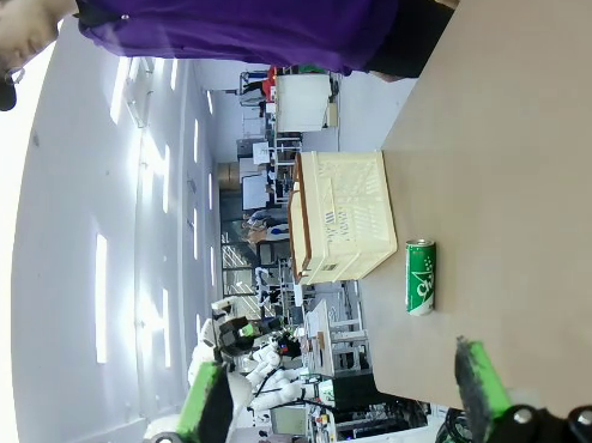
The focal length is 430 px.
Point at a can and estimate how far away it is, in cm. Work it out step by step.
Position in the image: (421, 275)
Opposite edges: (420, 240), (420, 314)
Apparent span = 314 - 240 = 74 px
Physical span ~ 14.1 cm
Distance from the camera = focal length * physical span / apparent span = 430 * 14.1 / 74 = 81.9 cm
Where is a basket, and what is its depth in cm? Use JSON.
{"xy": [348, 226], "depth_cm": 95.3}
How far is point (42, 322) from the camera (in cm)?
215.6
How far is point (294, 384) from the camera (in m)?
3.19
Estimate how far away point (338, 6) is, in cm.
69.1
